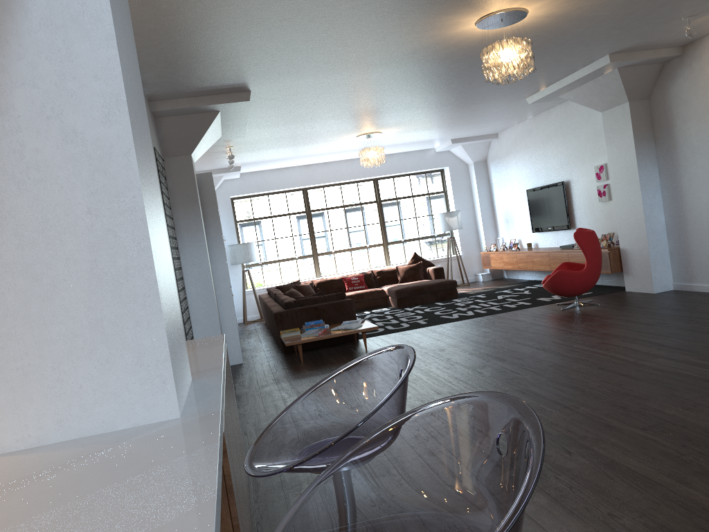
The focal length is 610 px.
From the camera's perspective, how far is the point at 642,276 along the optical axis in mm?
8312

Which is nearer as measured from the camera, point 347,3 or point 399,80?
point 347,3

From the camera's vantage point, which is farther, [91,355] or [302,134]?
[302,134]

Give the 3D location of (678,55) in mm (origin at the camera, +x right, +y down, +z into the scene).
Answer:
(3898, -2531, 7395)

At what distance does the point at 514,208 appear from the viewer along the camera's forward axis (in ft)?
40.3

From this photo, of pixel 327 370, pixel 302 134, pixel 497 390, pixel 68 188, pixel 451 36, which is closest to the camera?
pixel 68 188

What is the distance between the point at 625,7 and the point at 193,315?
5.32m

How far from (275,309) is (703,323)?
16.4 feet

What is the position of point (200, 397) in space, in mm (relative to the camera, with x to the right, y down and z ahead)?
(-534, 457, 2129)

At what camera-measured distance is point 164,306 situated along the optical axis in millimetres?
1955

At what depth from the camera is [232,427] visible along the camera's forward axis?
2.57 m

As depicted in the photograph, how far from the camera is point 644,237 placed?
8.14 meters

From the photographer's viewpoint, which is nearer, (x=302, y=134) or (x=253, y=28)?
(x=253, y=28)

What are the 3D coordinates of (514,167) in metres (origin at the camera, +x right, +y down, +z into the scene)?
(3.13, -1.91, 11.98)

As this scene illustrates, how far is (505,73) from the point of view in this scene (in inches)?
205

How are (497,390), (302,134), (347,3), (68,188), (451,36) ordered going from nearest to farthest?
(68,188), (347,3), (497,390), (451,36), (302,134)

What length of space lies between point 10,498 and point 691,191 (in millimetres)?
8079

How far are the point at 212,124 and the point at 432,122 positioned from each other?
4350mm

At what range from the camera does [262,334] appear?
33.1 feet

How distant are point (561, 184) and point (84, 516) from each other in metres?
10.1

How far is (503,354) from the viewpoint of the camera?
19.5ft

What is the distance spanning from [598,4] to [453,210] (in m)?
8.21

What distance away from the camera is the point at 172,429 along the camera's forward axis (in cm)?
177
